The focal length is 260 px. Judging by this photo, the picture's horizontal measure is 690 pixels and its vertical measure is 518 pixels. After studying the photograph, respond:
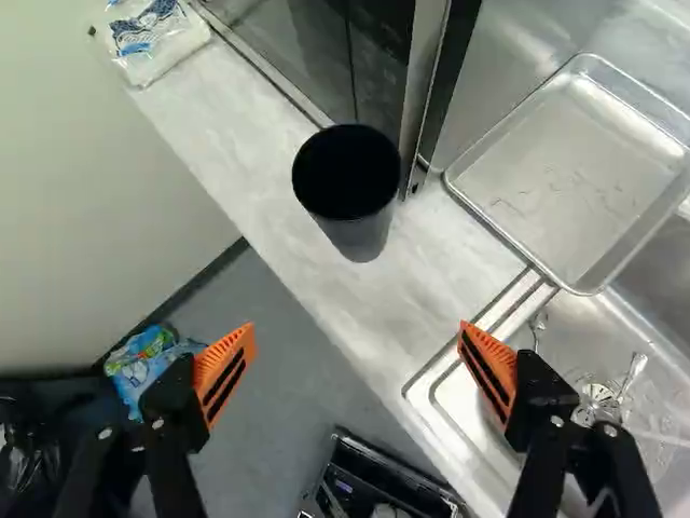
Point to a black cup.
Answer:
[355,204]

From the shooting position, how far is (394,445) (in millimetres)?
1042

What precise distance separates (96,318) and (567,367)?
1548 mm

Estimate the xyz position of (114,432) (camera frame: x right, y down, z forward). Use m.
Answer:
(-0.097, 0.066, 0.101)

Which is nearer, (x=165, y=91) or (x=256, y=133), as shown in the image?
(x=256, y=133)

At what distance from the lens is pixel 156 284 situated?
1.109 metres

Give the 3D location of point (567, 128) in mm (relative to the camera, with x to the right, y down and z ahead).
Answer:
(316, -209, 372)

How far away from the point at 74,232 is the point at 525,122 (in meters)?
1.114

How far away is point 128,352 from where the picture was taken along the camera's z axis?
1102mm

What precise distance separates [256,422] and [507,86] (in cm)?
136.6

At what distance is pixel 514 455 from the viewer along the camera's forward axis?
0.957ft

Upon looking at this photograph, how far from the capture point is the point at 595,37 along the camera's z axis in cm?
36.8

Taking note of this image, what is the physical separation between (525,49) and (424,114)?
0.148 metres

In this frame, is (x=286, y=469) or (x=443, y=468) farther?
(x=286, y=469)

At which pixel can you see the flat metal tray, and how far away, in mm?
[571, 178], 354 mm

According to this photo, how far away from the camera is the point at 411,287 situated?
1.142 feet

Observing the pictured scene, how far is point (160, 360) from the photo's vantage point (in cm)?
110.4

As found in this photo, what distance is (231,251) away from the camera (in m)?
1.294

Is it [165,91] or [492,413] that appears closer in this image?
[492,413]
